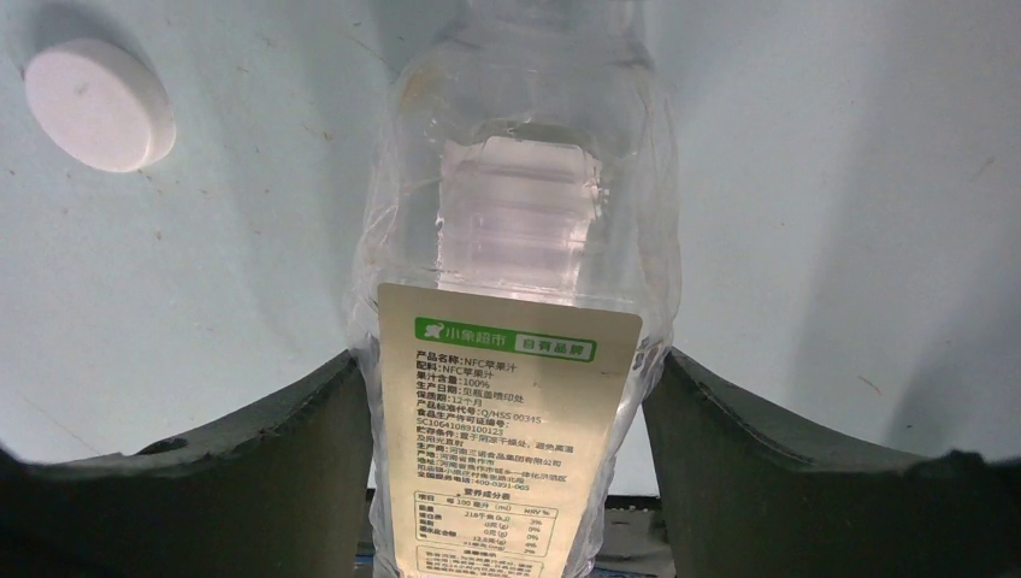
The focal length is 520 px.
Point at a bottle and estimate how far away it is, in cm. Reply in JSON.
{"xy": [565, 177], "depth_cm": 11.0}
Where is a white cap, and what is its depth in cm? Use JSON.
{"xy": [96, 96], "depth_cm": 16.1}
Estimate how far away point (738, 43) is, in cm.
14.5
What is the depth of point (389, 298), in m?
0.101
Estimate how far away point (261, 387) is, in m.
0.244
